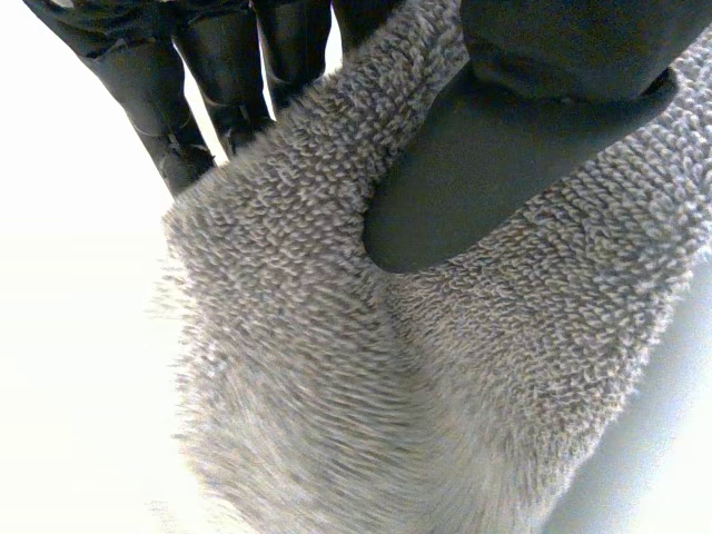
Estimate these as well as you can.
[request] So how far away from us is the spot at 45,125 in this picture? A rough figure will do. Reply in plain English.
[reply] Its depth is about 52 centimetres.
[request] Camera distance of the spot at 86,83? A rough figure will do. Reply in plain English.
[reply] Estimated at 54 centimetres.
[request] distance camera the spot at 22,121
A rough figure will do. Reply in plain English.
[reply] Estimated at 51 centimetres.
[request] is the camera less than 100 centimetres away from the spot at 65,181
[reply] yes
[request] depth of the spot at 96,191
A rough figure will do. Reply in plain English.
[reply] The spot at 96,191 sits about 53 centimetres away.
[request] Estimate the camera's range to the spot at 75,92. A rough figure will do. Reply in plain English.
[reply] Maybe 53 centimetres.
[request] How far away from the viewer does the spot at 18,115 sit? A rough figure will do. Reply in plain English.
[reply] Roughly 51 centimetres from the viewpoint.
[request] What's the distance between the spot at 75,92 and the spot at 86,83? A rough figure will do. Reply in plain English.
[reply] I'd say 2 centimetres.
